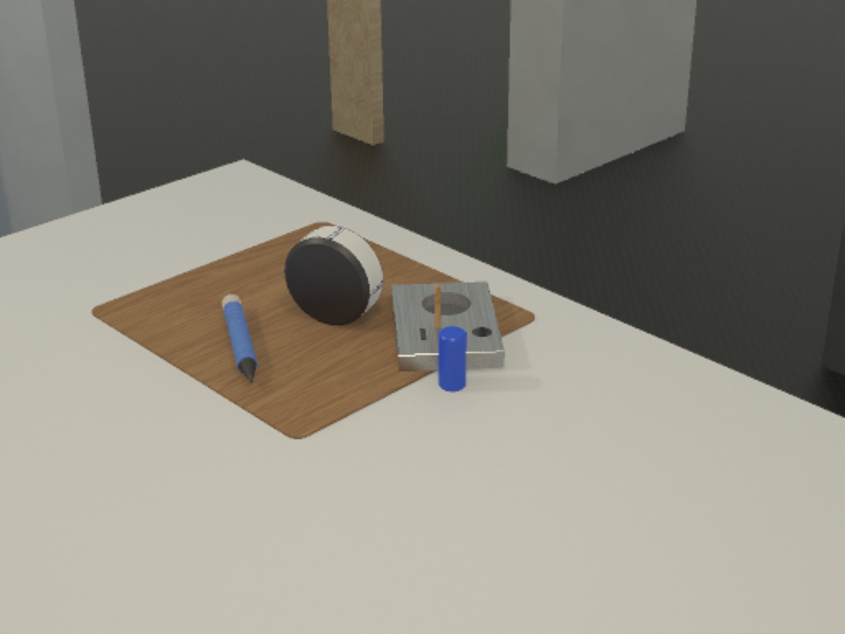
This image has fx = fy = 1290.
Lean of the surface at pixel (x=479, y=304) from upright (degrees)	88
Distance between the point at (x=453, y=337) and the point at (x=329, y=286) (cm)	15
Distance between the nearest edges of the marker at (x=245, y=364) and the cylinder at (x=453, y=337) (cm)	15
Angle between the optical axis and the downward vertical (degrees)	62
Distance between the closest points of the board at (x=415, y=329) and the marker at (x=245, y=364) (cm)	12
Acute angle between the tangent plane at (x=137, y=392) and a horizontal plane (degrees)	0
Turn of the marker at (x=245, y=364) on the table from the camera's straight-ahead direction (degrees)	14
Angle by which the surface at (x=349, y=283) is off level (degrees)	90
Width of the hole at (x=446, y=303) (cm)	4
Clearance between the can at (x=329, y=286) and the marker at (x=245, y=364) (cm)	4
